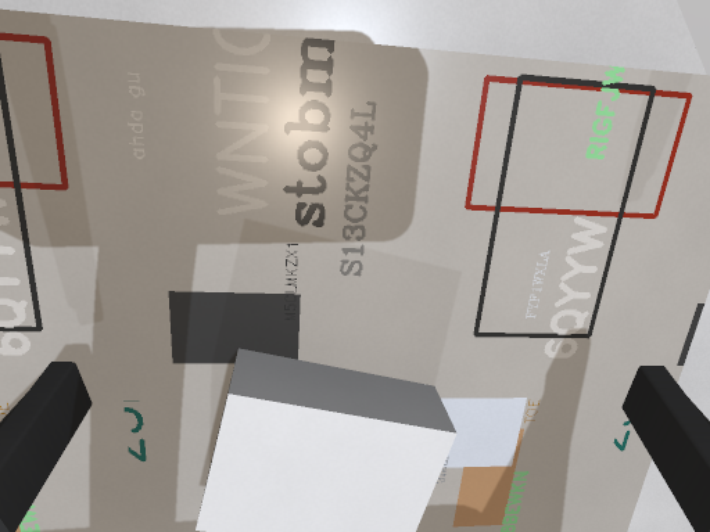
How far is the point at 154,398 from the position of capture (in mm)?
110

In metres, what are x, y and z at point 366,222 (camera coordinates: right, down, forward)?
(0.002, -0.009, 0.102)

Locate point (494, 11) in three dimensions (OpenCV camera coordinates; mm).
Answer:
(32, -59, 112)

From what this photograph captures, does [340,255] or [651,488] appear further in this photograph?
[651,488]

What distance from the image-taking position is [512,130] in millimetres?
99

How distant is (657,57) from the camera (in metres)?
0.120

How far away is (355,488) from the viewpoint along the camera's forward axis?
0.104 metres

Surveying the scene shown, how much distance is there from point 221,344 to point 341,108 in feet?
0.187

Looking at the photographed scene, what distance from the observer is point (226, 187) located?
0.096 m

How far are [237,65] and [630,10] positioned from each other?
0.094m

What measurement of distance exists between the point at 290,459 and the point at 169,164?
2.51 inches

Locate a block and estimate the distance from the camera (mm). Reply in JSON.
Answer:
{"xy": [323, 450], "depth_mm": 99}

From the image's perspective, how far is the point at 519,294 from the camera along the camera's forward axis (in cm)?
11.2

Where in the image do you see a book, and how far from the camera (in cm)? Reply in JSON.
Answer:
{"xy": [344, 254], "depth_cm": 10.4}

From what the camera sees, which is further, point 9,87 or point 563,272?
point 563,272

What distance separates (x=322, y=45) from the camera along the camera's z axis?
0.294 ft

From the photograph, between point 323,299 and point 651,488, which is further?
point 651,488

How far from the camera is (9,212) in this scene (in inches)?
3.67

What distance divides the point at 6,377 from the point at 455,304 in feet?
0.327
